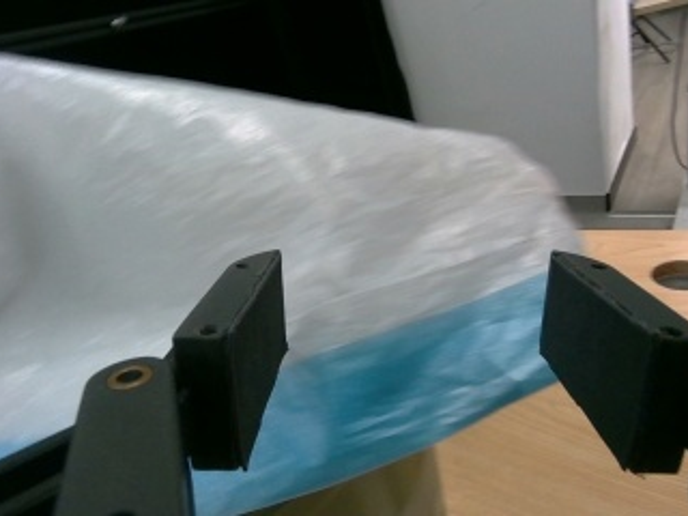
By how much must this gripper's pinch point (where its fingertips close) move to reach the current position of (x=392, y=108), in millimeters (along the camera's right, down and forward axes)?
(146, -500, 1422)

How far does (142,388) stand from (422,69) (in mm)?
2018

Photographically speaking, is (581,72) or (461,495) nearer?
(461,495)

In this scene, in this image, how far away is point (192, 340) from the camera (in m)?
0.075

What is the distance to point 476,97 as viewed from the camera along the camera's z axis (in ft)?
5.963

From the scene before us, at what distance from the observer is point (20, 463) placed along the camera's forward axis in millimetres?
67

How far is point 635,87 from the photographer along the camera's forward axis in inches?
114.26

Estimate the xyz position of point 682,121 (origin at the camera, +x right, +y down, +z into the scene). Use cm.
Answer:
(168.3, -68.0, 220.6)

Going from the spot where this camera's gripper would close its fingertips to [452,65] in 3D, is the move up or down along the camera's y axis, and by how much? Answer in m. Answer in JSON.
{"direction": "up", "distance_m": 0.764}

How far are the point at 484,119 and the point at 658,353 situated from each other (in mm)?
1933

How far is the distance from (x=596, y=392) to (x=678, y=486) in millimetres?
249

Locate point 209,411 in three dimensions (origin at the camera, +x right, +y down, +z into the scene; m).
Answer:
(-0.022, 0.025, 0.078)

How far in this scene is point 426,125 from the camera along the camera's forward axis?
2.006 metres

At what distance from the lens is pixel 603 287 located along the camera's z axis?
0.085m

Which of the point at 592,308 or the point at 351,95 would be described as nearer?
the point at 592,308

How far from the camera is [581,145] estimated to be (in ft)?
5.523

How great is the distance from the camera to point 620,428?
0.076 meters

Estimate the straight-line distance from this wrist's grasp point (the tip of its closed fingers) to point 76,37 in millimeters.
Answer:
1252

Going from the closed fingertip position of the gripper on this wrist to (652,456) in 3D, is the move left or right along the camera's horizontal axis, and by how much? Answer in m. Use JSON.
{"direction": "right", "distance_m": 0.035}

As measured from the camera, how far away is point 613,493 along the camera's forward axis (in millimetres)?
264

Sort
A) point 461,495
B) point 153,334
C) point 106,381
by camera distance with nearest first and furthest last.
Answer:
point 106,381
point 153,334
point 461,495

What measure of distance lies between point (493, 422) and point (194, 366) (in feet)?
1.012

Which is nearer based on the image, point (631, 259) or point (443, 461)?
point (443, 461)

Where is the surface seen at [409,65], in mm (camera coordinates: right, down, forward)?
(273, -796, 1915)

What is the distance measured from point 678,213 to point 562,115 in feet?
1.725

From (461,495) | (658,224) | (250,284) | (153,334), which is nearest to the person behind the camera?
(250,284)

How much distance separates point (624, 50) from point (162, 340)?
2.269 metres
